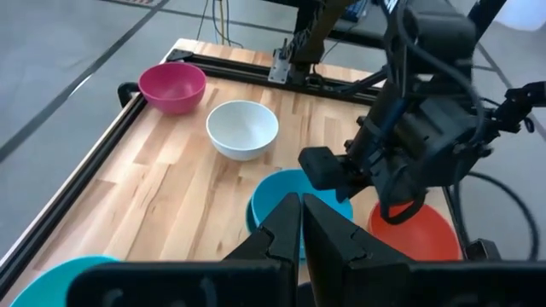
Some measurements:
[request] Point (20, 275) further away than point (264, 48)?
Options: No | Yes
[reply] No
[request] Point (366, 180) and point (475, 70): which one is nearer to the camera?
Options: point (475, 70) | point (366, 180)
[reply] point (366, 180)
[request] How far is point (47, 187) from where the picture was taken?
Options: 68.4 cm | 145.7 cm | 32.1 cm
[reply] 145.7 cm
